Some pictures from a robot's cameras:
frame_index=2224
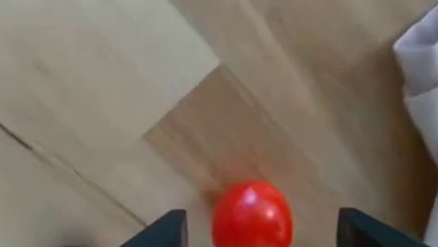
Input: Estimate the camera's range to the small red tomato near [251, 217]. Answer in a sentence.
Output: That's 0.120 m.
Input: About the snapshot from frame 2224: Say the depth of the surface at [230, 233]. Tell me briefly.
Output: Depth: 0.121 m.
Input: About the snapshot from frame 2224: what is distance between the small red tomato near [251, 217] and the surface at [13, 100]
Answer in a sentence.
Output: It's about 0.073 m.
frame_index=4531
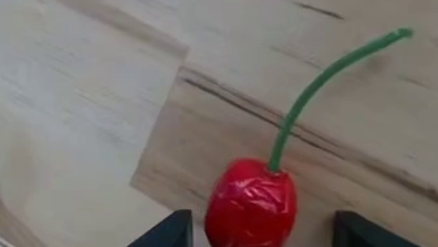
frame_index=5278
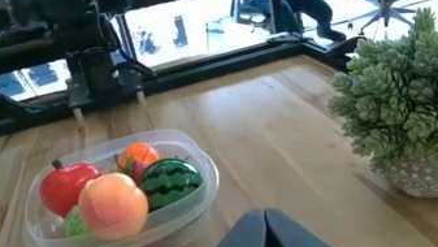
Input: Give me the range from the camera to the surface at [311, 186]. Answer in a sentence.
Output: It's roughly 0.405 m from the lens.
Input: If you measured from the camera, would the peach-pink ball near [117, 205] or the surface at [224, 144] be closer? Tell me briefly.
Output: The peach-pink ball near [117, 205], it seems.
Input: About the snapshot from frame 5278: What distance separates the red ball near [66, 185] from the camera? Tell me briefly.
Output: Depth: 0.386 m.
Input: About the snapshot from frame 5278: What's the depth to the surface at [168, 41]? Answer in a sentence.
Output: I'd estimate 3.370 m.
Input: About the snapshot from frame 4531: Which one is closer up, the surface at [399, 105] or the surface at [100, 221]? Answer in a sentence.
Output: Pretty sure it's the surface at [399, 105].
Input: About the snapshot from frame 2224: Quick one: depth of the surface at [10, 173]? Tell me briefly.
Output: Somewhere near 0.121 m.
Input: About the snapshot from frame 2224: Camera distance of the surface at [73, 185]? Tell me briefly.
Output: 0.124 m, roughly.
